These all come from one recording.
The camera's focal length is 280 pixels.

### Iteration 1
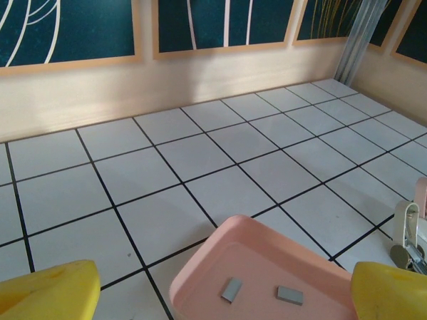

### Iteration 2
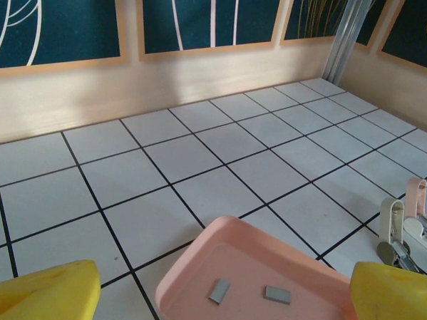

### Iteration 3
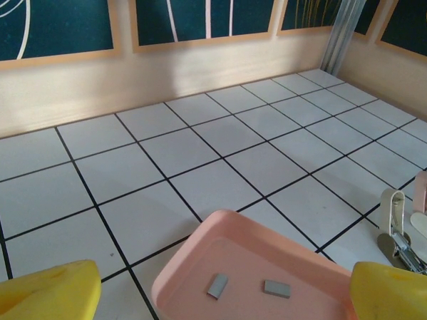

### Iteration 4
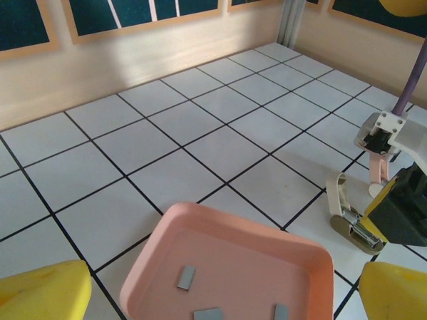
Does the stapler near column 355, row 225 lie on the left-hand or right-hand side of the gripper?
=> Right.
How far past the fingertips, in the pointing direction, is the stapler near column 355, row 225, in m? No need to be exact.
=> About 0.21 m.
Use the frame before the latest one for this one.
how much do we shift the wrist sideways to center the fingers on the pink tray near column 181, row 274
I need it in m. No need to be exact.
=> Left: 0.04 m.
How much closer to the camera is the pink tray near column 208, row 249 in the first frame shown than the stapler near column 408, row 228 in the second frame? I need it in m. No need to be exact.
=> 0.10 m.
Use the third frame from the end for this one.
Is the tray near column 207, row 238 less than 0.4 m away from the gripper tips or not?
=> Yes.
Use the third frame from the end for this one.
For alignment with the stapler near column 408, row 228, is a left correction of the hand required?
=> No.
